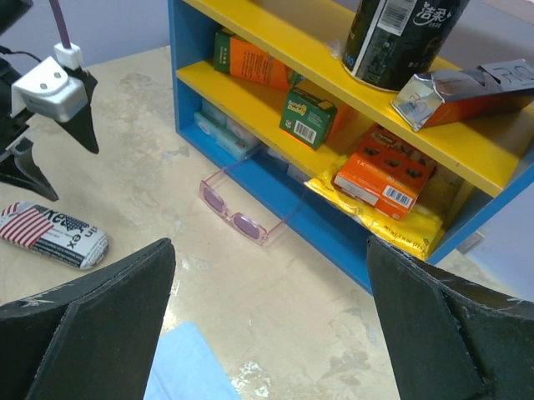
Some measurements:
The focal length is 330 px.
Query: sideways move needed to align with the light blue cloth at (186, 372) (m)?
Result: left 0.107
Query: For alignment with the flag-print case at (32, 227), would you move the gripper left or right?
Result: left
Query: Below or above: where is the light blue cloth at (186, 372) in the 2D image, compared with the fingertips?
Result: below
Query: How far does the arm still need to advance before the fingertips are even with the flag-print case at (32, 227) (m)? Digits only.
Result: 0.181
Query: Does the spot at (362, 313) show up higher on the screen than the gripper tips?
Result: no
